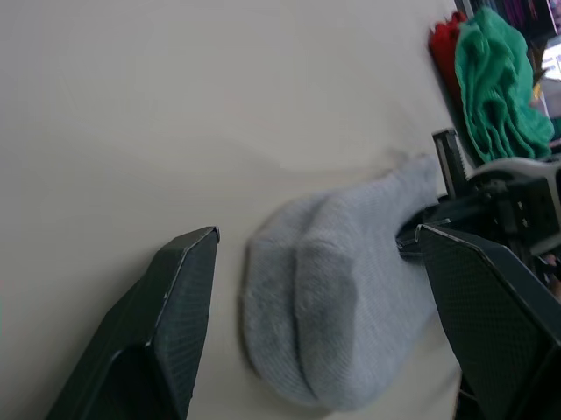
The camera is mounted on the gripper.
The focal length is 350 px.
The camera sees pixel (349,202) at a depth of 12.0 centimetres.
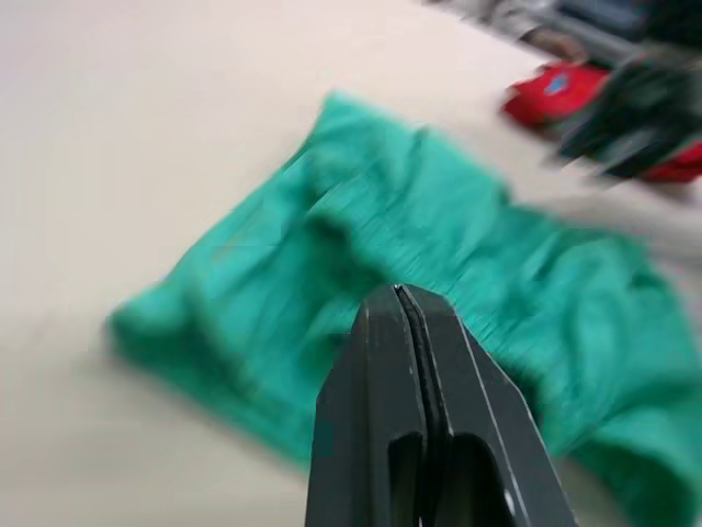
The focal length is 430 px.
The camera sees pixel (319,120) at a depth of 26.6 centimetres.
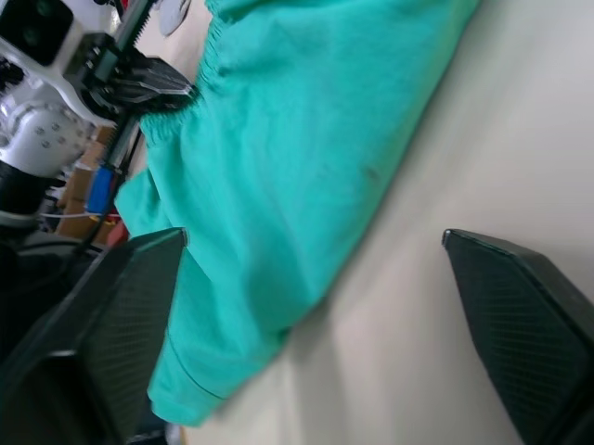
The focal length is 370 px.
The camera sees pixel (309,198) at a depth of 12.0 centimetres.
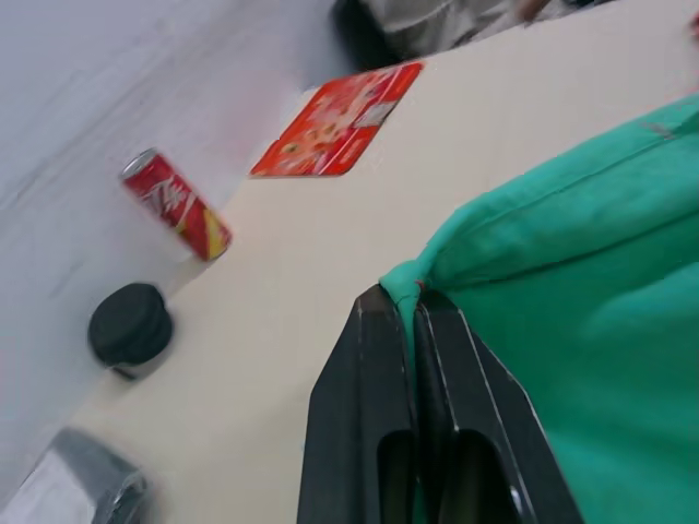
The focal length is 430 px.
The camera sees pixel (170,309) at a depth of 52.7 centimetres.
